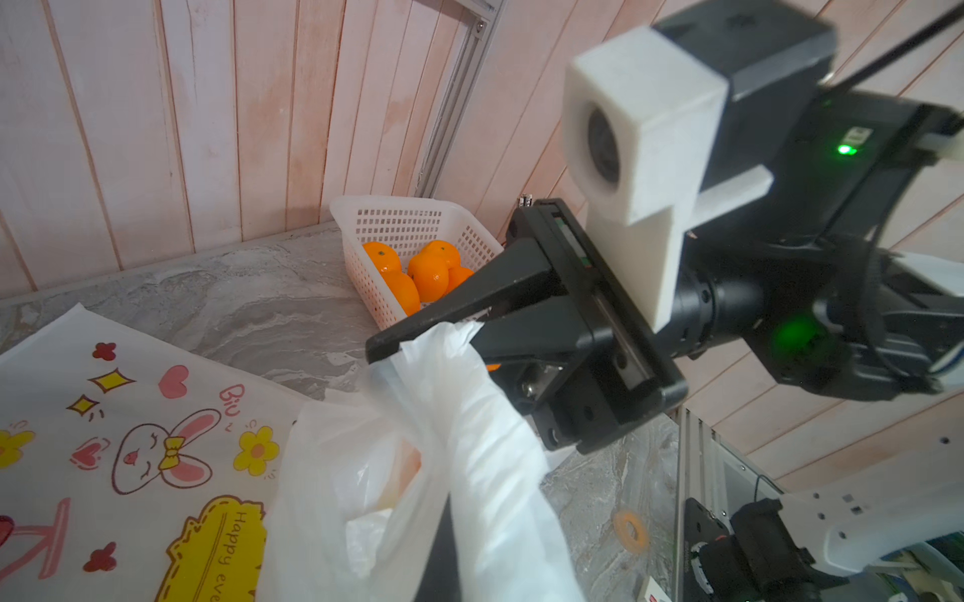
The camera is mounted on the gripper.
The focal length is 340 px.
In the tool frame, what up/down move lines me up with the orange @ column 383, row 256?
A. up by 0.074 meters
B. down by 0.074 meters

B

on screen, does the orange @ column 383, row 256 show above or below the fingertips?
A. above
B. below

A

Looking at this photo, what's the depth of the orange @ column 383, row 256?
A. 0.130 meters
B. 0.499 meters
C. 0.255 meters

B

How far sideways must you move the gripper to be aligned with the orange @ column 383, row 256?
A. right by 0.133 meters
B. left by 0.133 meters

B

